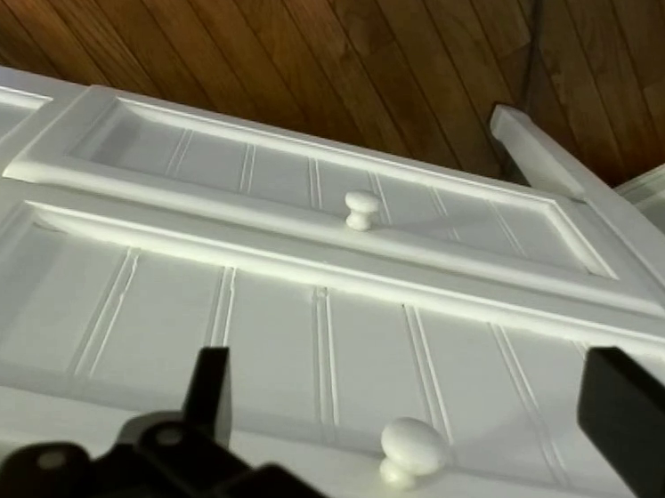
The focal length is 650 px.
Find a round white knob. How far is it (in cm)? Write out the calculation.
Position in the image: (414, 446)
Edge pixels: (379, 468), (437, 432)
Apparent size = sqrt((437 - 379)**2 + (468 - 432)**2) = 68 px
Physical size ~ 2.7 cm
Distance from the camera = focal length * physical size / apparent size = 650 * 2.7 / 68 = 25.8 cm
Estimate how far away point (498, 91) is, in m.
1.090
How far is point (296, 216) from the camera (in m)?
0.452
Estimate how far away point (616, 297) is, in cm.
47.2
